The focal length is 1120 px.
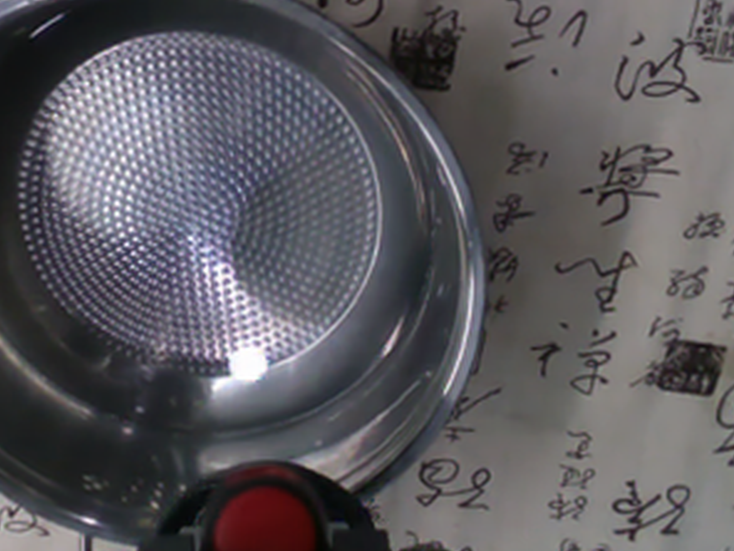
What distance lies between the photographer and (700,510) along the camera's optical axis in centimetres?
64.4

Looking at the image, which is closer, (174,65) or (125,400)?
(174,65)

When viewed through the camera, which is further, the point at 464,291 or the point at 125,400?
the point at 125,400

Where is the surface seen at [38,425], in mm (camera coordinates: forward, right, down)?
(568, -169, 77)

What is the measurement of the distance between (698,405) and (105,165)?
13.29 inches

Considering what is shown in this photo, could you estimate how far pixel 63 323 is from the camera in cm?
58.8

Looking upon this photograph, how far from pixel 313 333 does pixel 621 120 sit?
0.189 metres

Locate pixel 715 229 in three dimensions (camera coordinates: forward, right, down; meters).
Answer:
(0.576, 0.173, -0.023)

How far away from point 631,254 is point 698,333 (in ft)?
0.191

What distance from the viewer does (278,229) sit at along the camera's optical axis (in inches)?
22.51

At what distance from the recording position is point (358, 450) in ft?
1.798

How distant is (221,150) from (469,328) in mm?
158

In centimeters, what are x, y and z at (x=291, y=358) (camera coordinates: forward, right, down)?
(59.8, -4.0, 4.4)

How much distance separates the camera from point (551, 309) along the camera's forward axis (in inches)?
23.47

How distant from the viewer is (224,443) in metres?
0.591

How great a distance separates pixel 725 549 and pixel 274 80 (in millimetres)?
367

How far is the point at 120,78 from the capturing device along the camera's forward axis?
0.541 meters

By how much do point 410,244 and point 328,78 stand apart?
0.092 m

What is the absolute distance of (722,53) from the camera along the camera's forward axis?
0.539 meters

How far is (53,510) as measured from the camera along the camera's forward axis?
0.541 meters

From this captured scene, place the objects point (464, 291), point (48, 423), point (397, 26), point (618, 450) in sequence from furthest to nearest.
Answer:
point (618, 450), point (48, 423), point (397, 26), point (464, 291)

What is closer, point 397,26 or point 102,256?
point 397,26

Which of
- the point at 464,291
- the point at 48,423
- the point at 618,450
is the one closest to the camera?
the point at 464,291
